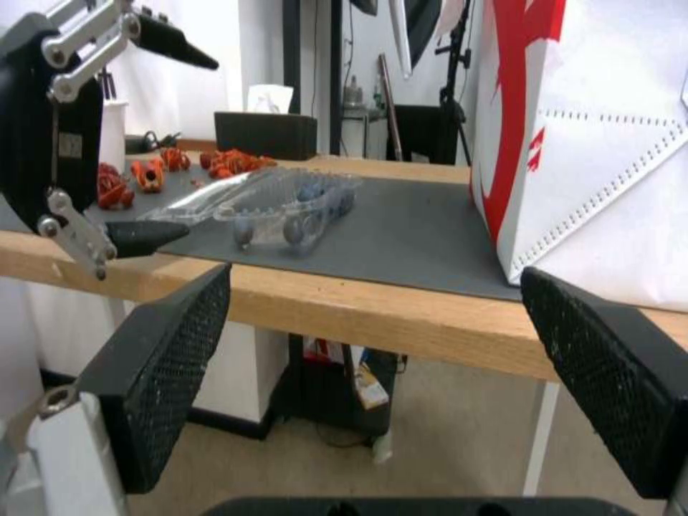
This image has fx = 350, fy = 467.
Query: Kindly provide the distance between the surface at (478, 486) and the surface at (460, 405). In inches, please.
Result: ~12.0 inches
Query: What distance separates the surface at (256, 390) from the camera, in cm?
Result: ~117.5 centimetres
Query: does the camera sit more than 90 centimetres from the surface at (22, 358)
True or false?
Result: True
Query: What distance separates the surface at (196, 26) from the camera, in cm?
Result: ~90.9 centimetres
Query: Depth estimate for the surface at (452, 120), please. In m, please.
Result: ~2.036 metres
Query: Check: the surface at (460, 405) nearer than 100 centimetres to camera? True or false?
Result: False
